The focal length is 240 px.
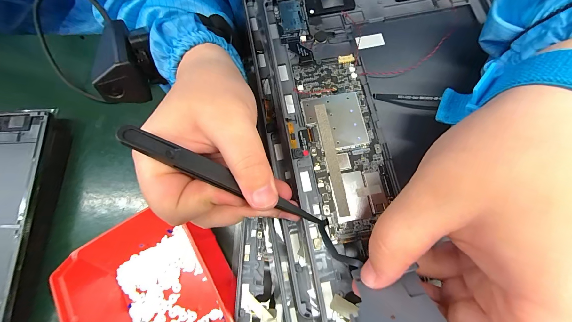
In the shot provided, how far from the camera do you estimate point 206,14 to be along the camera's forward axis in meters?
0.207

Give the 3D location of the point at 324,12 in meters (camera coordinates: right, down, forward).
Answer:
(0.030, -0.115, 0.189)

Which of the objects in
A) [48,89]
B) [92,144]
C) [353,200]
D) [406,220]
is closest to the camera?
[406,220]

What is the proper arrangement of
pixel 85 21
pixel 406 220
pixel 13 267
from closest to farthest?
pixel 406 220
pixel 13 267
pixel 85 21

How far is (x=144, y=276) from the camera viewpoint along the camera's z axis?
25.2cm

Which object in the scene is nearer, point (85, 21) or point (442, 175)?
point (442, 175)

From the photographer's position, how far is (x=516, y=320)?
6.8cm

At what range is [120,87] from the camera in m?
0.171

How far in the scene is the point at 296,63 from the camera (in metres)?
0.178

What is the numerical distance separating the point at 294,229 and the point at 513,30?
176mm

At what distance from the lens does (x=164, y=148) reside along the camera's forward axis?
0.119m

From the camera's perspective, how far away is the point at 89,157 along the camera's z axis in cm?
29.2

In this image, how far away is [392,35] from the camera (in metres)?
0.185

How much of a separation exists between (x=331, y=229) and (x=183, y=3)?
0.690ft

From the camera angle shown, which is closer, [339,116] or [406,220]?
[406,220]

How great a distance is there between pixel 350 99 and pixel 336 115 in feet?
0.054

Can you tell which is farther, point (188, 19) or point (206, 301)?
point (206, 301)

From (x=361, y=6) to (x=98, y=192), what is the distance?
32.7cm

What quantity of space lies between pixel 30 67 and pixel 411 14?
571 millimetres

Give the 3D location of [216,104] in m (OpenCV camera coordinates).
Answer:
(-0.036, -0.029, 0.126)

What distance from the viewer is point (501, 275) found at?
0.243 ft

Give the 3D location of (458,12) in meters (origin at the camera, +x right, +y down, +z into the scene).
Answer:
(0.132, -0.113, 0.187)

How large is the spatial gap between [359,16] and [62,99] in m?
0.550
